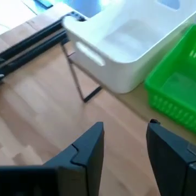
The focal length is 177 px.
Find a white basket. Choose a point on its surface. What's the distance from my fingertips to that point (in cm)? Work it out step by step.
Where the fingertips would meet: at (126, 128), depth ≈ 10.9 cm
White basket: at (128, 37), depth ≈ 36.7 cm
Ahead = object depth - fingertip depth = 36.7 - 10.9 = 25.8 cm
Right of the fingertips ≈ 3.0 cm
Down from the fingertips ≈ -14.5 cm
Straight-line distance = sqrt(ahead^2 + right^2 + down^2) = sqrt(25.8^2 + 3.0^2 + (-14.5)^2) = 29.7 cm
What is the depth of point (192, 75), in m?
0.310
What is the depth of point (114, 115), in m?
0.436
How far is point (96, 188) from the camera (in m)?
0.078
